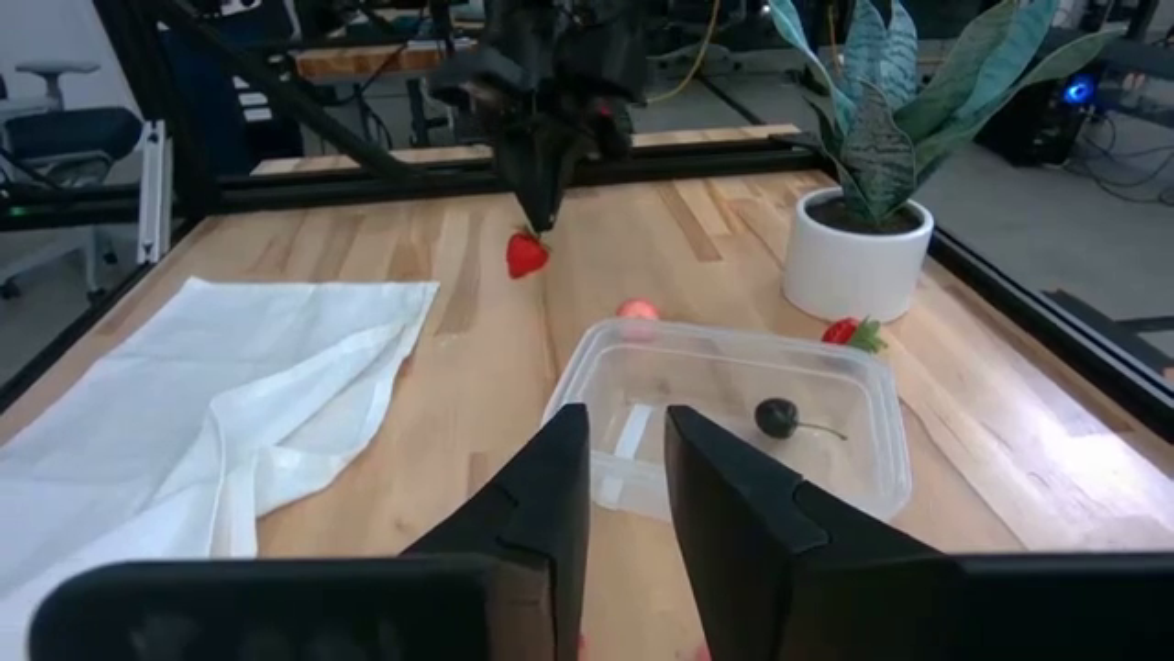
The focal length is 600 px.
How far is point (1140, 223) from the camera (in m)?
2.67
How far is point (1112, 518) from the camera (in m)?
0.30
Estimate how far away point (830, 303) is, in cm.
45.3
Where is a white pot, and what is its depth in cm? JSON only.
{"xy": [853, 272], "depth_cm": 43.3}
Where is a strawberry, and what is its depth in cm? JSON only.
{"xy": [853, 333], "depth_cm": 40.2}
